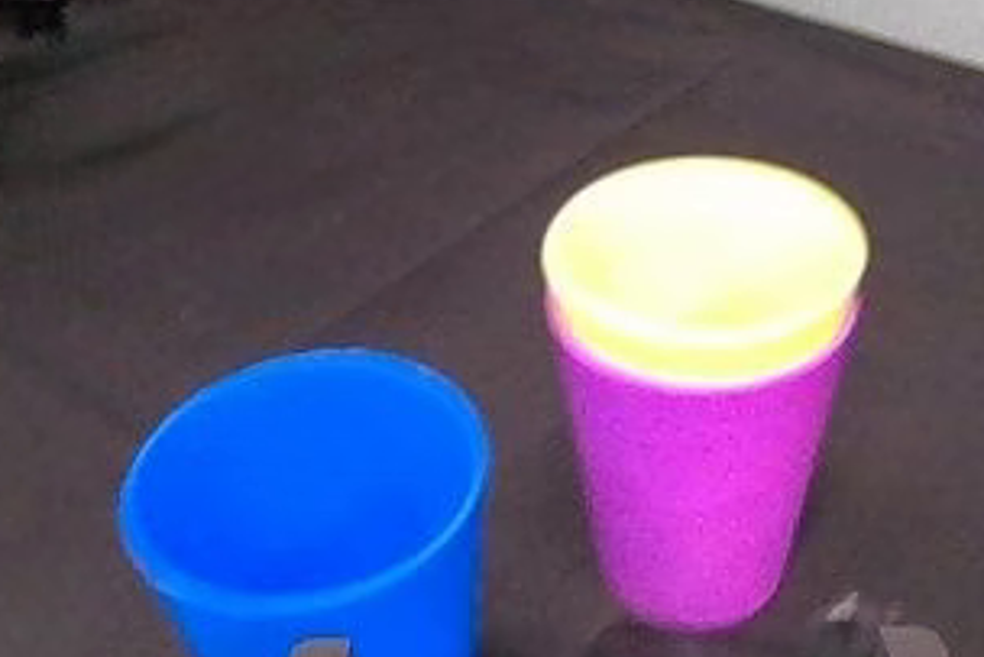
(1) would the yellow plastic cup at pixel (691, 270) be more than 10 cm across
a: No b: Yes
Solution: a
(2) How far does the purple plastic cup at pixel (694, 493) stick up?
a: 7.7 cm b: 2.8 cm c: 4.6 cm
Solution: a
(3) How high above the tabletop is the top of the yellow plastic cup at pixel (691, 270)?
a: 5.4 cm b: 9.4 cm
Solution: b
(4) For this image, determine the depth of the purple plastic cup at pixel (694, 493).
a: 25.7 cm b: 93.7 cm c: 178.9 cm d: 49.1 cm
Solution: a
